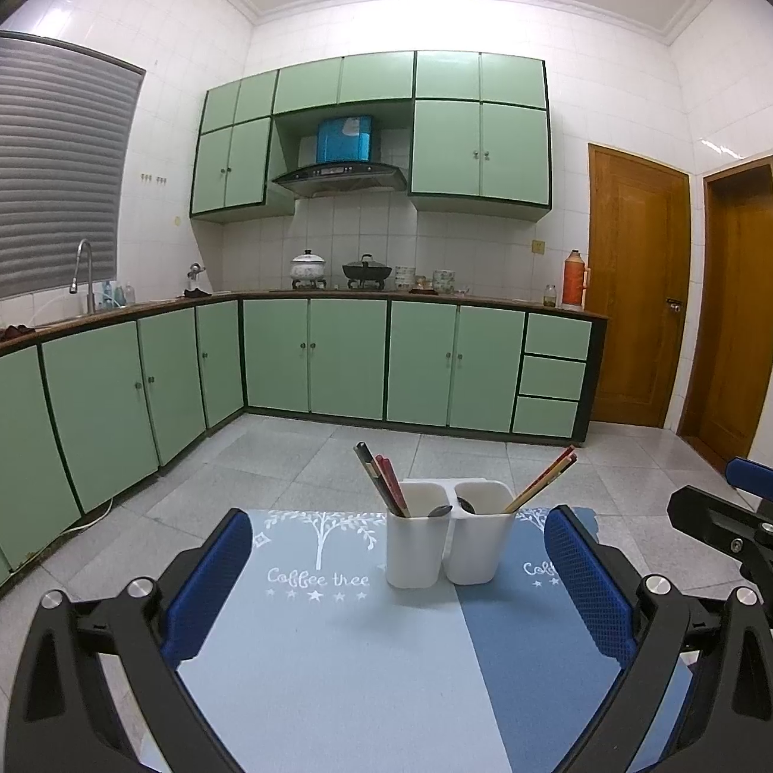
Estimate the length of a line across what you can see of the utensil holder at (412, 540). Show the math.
Physical span ≈ 6.6 cm
Edge pixels: (386, 534), (446, 536)
Span in pixels = √((446 − 386)² + (536 − 534)²) = 60 px
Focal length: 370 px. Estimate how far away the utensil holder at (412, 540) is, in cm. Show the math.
Distance from the camera = focal length × physical span ÷ span in pixels = 370 × 6.6 ÷ 60 = 40.7 cm
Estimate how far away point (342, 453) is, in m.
1.862
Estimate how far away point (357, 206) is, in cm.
225.5
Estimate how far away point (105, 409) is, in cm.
110.7
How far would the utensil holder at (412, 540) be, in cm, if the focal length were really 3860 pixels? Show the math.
Distance from the camera = focal length × physical span ÷ span in pixels = 3860 × 6.6 ÷ 60 = 424.6 cm
